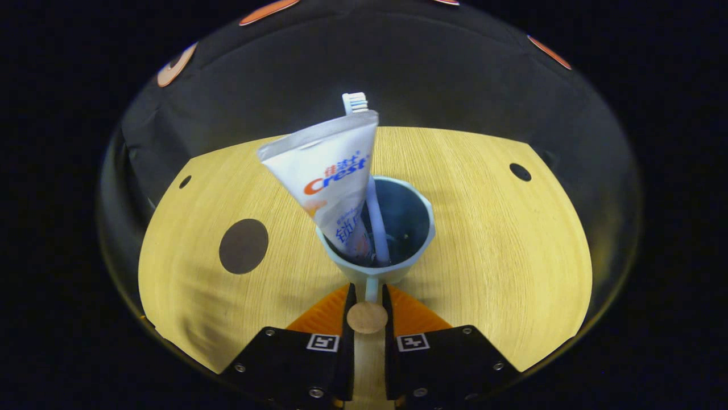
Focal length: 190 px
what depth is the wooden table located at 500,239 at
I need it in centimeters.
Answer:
Roughly 19.3 cm
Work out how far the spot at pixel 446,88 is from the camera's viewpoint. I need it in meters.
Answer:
Roughly 0.245 m
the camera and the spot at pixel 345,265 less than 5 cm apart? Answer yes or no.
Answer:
No
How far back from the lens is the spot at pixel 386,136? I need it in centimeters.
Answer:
Roughly 33.2 cm
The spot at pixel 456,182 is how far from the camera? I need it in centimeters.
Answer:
Roughly 25.3 cm
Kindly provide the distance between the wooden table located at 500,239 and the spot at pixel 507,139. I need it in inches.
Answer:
Roughly 13.0 in
